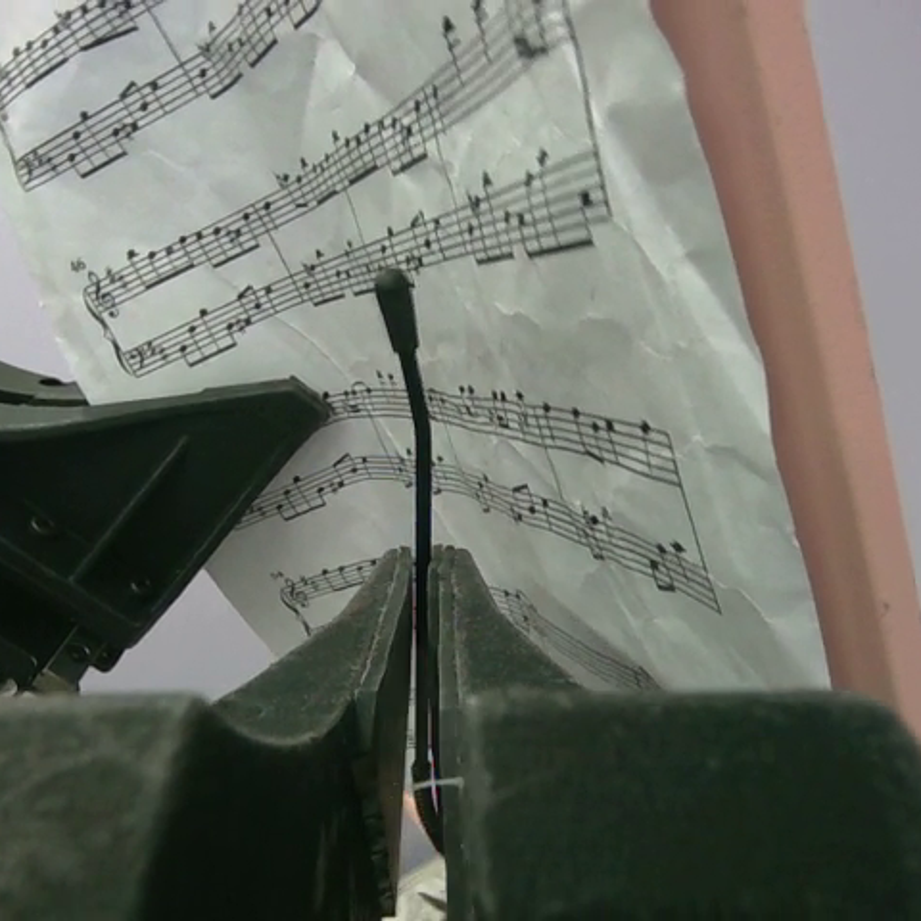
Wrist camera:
To be in line with the white page at (307, 177), the fingertips should slide 0.028 meters to the left.
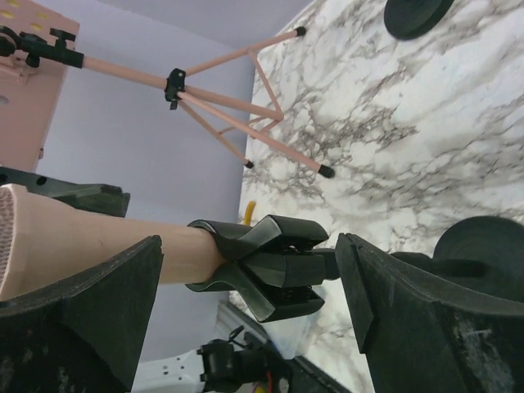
To be in line with the microphone at (51, 241), the fingertips should slide 0.080 meters to the left.
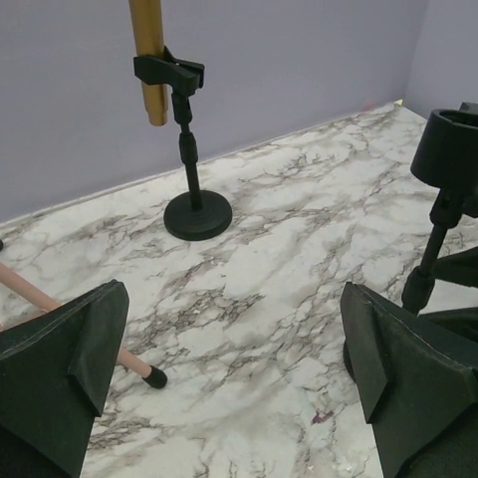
To be in line with the gold microphone at (142, 19), the fingertips should slide 0.113 meters to the left.
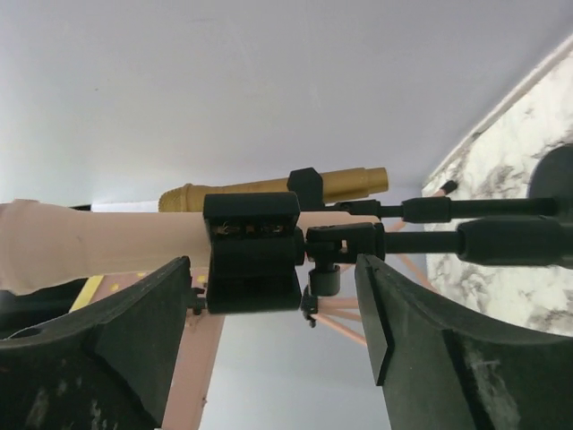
To be in line with the gold microphone at (351, 184), the fingertips should slide 0.067 meters to the right.
